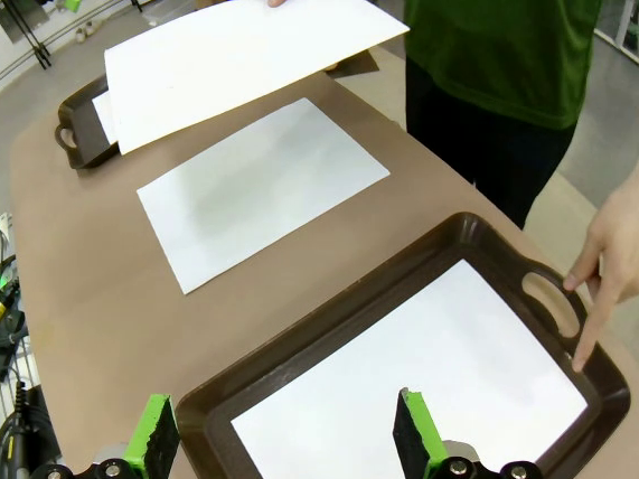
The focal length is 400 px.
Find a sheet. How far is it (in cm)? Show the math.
Position in the image: (292, 166)
Edges: (160, 243), (346, 133)
Size in pixels = sqrt((346 - 160)^2 + (243 - 133)^2) = 216 px
True size ≈ 29.4 cm
Depth = focal length * true size / size in pixels = 400 * 29.4 / 216 = 54.4 cm
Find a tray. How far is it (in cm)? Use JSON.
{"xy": [225, 468], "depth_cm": 35.7}
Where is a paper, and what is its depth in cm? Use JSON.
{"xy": [453, 345], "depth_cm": 36.6}
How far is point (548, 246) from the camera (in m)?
1.26
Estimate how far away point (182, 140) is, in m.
0.60
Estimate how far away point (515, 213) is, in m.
0.75
